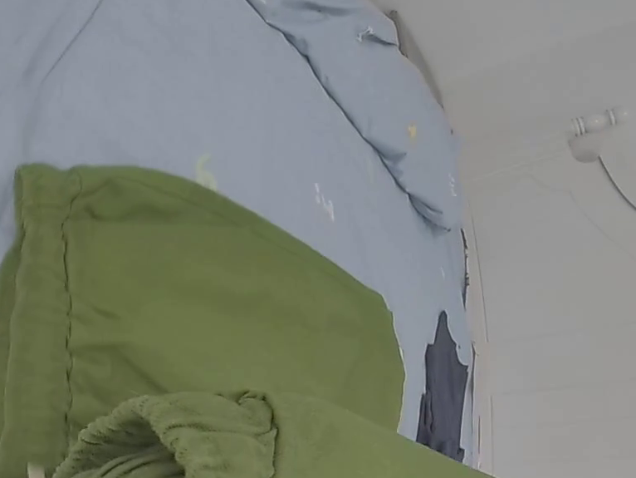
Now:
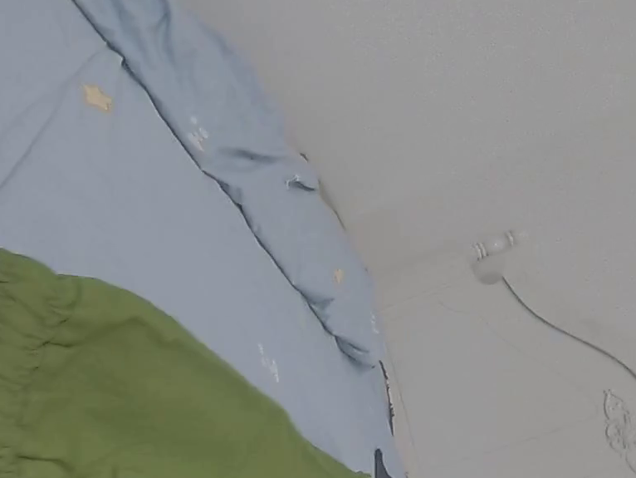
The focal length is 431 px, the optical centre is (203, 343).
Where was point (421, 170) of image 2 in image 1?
[523, 36]
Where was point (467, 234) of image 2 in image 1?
[566, 108]
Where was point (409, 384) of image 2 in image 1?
[489, 257]
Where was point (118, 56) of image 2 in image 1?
out of view
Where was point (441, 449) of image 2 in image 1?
[512, 325]
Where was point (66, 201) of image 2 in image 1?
[129, 50]
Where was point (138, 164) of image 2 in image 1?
[198, 17]
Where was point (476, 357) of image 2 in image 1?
[560, 236]
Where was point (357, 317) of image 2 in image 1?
[432, 177]
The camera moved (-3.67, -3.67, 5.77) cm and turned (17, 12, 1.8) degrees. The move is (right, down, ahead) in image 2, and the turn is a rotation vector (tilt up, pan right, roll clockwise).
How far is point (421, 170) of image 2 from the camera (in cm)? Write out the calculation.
Match in image 1: (523, 36)
Lens distortion: too large to triangulate
Estimated depth ~ 157.0 cm
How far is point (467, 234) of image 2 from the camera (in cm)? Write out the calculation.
Match in image 1: (566, 108)
Lens distortion: too large to triangulate
Estimated depth ~ 132.4 cm
